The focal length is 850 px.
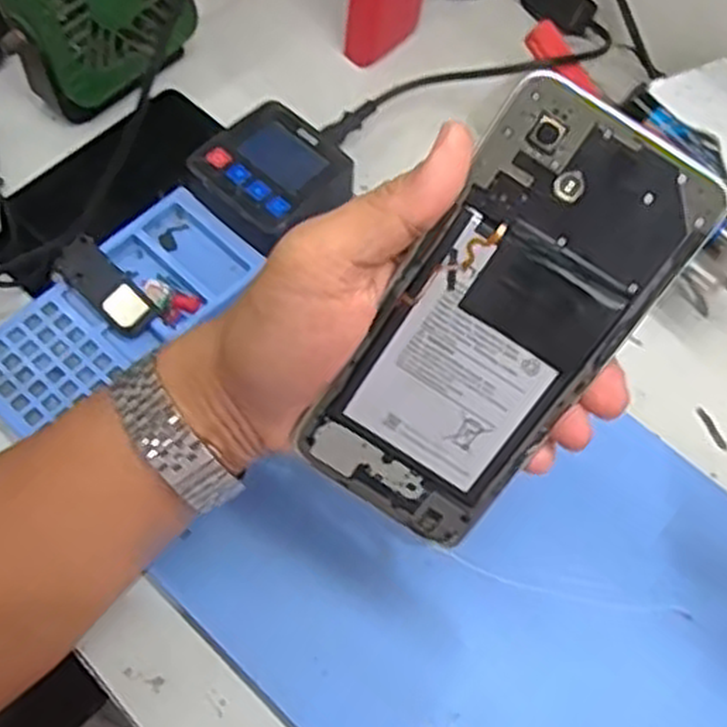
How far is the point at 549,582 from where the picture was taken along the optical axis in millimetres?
393

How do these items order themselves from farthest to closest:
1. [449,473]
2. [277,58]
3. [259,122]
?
[277,58]
[259,122]
[449,473]

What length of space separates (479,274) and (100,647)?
0.235 metres

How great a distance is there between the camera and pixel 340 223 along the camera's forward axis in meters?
0.274

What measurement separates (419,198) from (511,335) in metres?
0.059

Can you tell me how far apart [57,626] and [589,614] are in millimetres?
230

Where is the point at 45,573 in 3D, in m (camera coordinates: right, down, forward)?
(-0.126, 0.083, 0.337)

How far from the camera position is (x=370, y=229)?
27.1cm

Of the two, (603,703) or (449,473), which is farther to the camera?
(603,703)

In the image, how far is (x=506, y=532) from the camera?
40.2 cm

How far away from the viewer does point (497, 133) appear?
26.8cm

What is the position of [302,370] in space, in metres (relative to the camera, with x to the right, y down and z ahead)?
(-0.021, 0.002, 0.294)

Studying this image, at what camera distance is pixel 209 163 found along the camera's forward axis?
0.445 meters

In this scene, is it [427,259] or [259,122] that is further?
[259,122]

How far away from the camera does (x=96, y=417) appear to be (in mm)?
335

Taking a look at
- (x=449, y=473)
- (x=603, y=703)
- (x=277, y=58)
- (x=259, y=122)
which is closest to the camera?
(x=449, y=473)

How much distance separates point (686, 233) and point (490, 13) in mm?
359

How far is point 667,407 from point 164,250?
280 mm

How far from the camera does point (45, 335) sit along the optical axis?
0.424m

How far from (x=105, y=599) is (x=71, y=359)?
127 millimetres

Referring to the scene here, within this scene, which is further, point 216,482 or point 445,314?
point 216,482

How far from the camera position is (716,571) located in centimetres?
39.9

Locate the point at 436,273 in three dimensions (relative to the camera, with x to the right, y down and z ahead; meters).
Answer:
(0.025, -0.031, 0.288)
